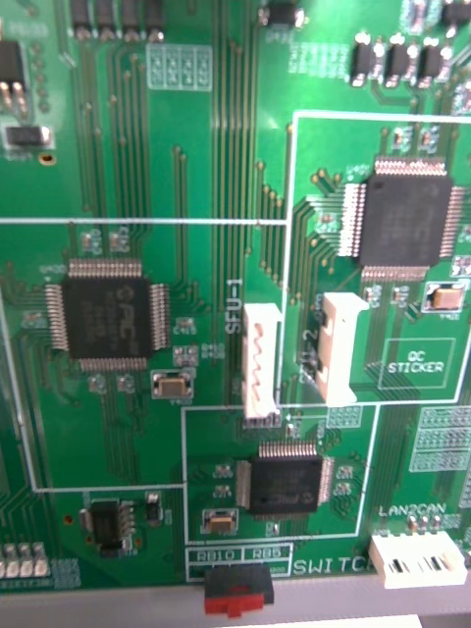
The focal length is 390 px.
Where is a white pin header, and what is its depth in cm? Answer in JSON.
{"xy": [261, 363], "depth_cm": 4.5}
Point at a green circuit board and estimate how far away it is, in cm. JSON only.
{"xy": [210, 117], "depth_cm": 3.9}
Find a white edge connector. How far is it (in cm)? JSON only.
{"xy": [416, 561], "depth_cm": 5.8}
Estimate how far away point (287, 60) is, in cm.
3.8
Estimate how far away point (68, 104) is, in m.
0.038
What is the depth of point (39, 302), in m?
0.044
